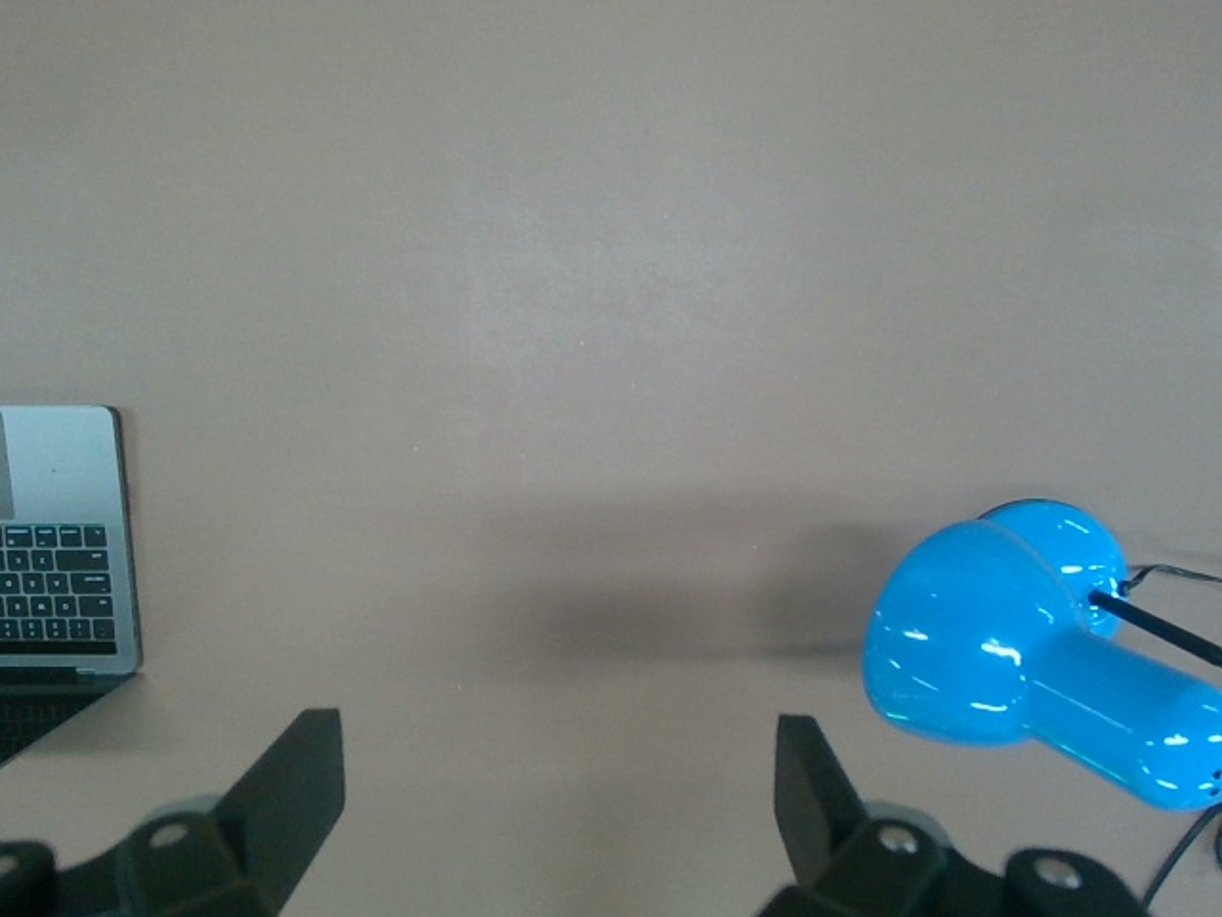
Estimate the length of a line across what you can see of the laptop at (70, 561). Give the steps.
Actual size ~ 22.8 cm
Endpoints: (70, 405), (70, 717)
Size in pixels = 717 - 405 = 312 px
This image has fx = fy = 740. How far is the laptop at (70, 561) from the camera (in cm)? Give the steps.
Depth = focal length * actual size / size in pixels = 740 * 22.8 / 312 = 54.1 cm
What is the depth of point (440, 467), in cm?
56.0
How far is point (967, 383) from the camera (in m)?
0.548
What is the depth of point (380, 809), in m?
0.597
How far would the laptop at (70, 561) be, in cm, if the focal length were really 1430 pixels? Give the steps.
Depth = focal length * actual size / size in pixels = 1430 * 22.8 / 312 = 104.5 cm
